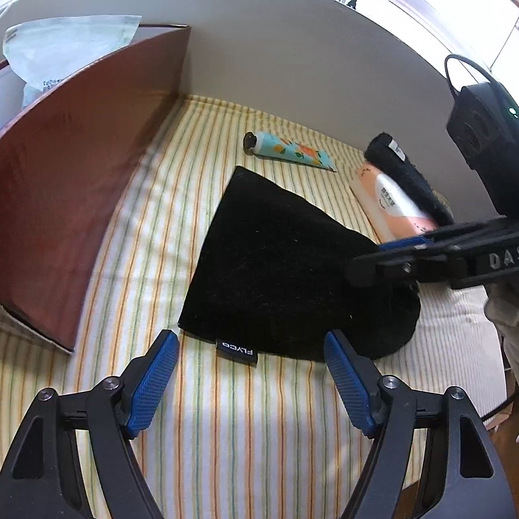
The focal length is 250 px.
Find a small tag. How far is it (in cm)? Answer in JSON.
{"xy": [237, 350], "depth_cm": 12.2}
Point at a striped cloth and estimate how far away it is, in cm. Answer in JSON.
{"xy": [265, 443], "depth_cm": 10.6}
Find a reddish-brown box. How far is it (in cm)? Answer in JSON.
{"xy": [48, 193], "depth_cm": 6.1}
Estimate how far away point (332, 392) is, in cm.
13.1
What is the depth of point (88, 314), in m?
0.111
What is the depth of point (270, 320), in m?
0.125
